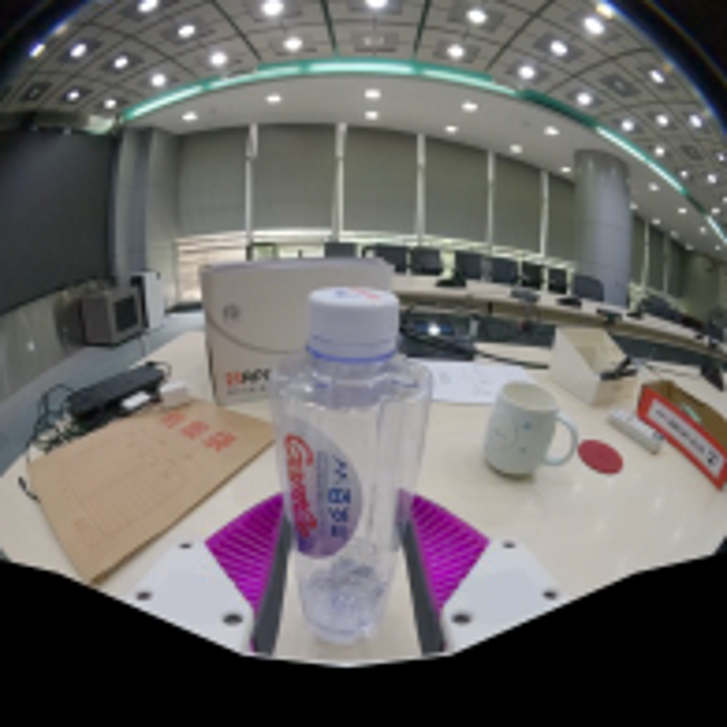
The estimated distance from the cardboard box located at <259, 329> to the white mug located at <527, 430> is 0.4 m.
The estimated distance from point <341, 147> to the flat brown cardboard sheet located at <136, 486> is 5.5 m.
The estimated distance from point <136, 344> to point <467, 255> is 5.0 m.
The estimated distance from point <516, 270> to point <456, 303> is 4.2 m.
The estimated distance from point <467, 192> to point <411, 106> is 2.1 m.
